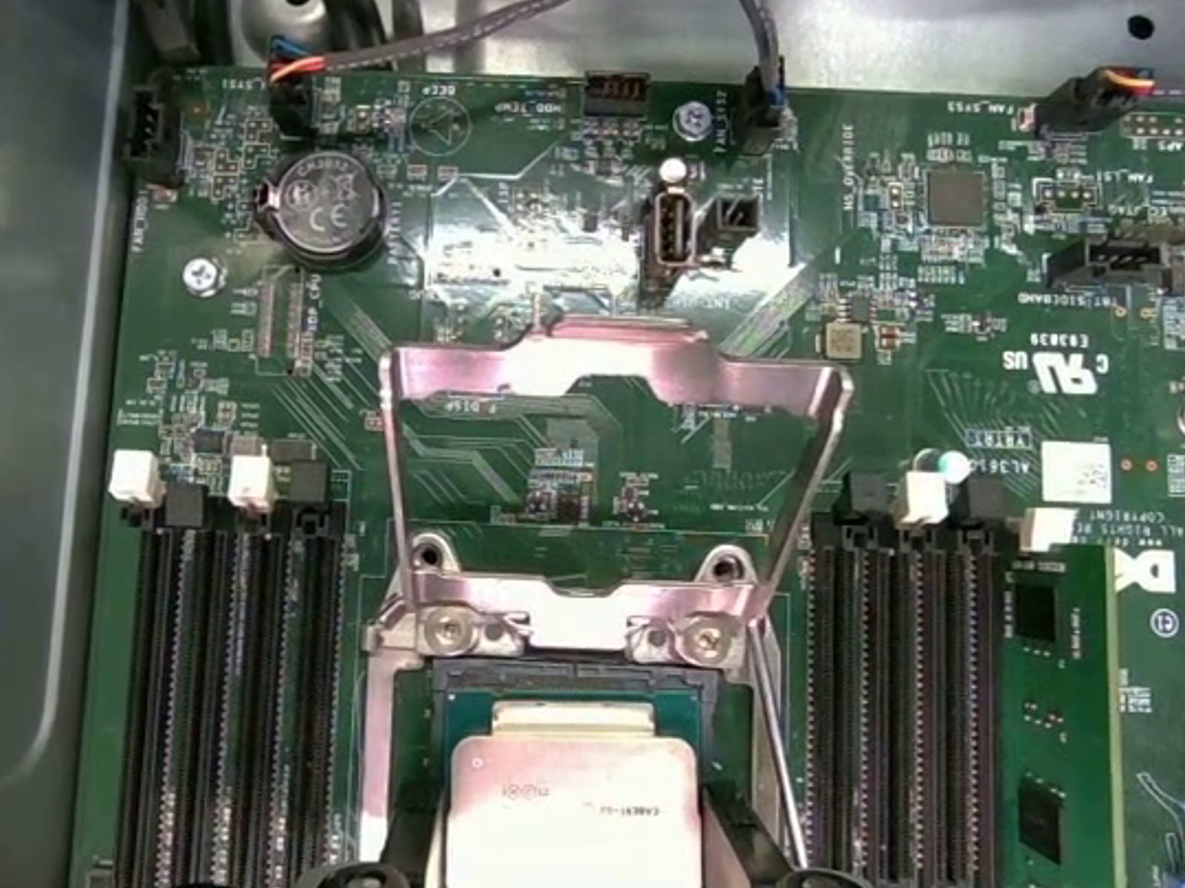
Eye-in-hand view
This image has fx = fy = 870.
To put the chip at [955, 190] dead centre, is aiming the camera a bit more to the right the correct fix?
yes
Starting from the centre of the picture, which direction leads away from the chip at [955, 190], right or left?
left
